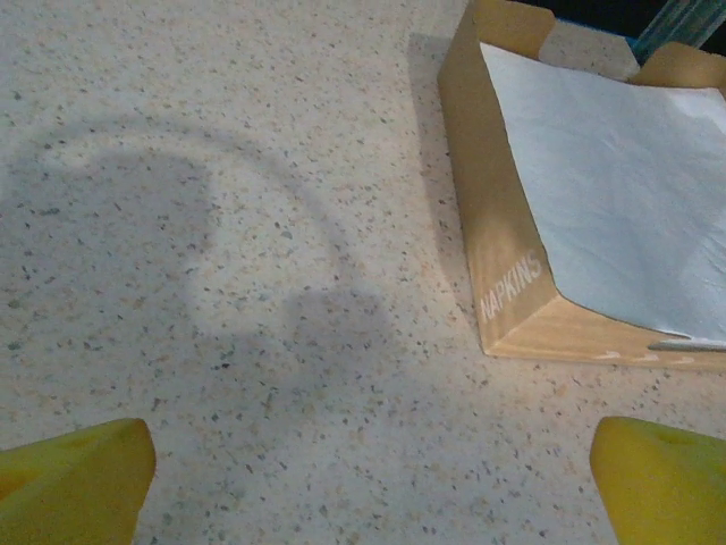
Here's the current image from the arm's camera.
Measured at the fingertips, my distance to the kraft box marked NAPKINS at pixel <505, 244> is 12.8 cm.
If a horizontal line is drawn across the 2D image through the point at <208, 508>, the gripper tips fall above it.
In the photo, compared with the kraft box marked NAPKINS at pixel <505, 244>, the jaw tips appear lower.
